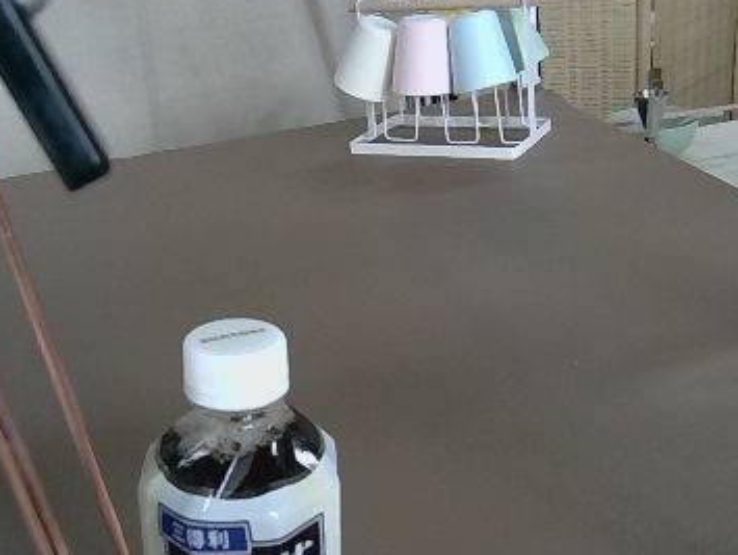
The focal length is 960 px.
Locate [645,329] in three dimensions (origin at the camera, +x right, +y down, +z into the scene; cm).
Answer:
(20.6, 3.9, 71.3)

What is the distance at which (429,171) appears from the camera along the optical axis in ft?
3.725

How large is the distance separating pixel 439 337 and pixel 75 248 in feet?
1.555

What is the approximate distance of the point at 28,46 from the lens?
142 millimetres

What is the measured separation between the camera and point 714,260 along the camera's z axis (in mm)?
812

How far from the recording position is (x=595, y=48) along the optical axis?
1.890 metres

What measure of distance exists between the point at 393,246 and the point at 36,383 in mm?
354

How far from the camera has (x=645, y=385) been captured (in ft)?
2.106

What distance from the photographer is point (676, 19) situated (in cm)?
193.7

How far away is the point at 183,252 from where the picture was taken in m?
0.981

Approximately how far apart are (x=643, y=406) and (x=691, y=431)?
0.041m

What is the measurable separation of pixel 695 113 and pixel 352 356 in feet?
2.869

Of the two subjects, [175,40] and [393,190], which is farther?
[175,40]

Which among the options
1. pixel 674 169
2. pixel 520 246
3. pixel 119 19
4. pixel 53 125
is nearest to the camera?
pixel 53 125

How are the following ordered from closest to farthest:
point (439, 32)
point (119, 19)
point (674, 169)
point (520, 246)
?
point (520, 246) < point (674, 169) < point (439, 32) < point (119, 19)

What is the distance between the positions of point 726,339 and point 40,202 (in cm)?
85.4

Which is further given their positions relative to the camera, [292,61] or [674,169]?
[292,61]

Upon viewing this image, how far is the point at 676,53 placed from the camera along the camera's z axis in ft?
6.441

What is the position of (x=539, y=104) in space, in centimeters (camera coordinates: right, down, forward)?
(23.9, -24.1, 136.2)

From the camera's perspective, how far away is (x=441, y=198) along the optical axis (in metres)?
1.044

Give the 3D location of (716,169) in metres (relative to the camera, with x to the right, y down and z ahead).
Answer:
(0.479, -0.149, 1.334)

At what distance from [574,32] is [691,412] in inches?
55.64

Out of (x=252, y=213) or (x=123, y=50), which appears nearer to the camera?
(x=252, y=213)
